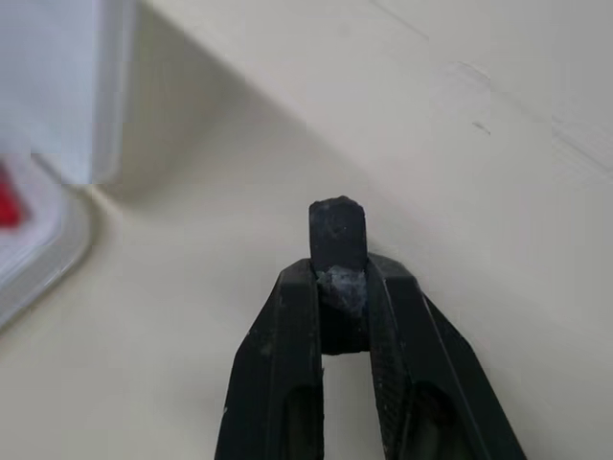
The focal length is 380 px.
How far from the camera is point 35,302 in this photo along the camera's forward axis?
0.433 ft

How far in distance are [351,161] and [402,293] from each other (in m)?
0.096

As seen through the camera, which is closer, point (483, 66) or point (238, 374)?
point (238, 374)

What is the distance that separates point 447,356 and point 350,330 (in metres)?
0.024

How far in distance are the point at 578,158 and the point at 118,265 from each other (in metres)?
0.202

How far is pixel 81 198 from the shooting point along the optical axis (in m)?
0.141

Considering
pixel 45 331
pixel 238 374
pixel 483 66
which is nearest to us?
pixel 238 374

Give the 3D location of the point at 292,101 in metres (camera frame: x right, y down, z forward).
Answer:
(-0.004, -0.059, 0.169)

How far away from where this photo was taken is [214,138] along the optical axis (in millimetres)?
157

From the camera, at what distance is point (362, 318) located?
3.28 inches

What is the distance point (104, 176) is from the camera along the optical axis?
0.473ft

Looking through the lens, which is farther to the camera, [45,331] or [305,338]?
[45,331]

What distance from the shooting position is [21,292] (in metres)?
0.128

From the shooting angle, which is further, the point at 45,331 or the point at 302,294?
the point at 45,331

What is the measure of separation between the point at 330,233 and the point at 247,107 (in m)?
0.098

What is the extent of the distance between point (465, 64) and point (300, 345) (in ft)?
0.592

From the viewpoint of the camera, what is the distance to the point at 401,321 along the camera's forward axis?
0.067m

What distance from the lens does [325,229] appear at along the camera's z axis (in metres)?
0.091

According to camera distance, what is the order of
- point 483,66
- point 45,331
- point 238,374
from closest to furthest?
1. point 238,374
2. point 45,331
3. point 483,66

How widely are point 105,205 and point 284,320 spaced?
0.347ft

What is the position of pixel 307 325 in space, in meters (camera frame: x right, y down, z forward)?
(0.001, 0.017, 0.068)

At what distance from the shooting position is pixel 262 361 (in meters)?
0.064

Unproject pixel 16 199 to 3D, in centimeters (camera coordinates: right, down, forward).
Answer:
(-10.5, -1.2, 13.7)
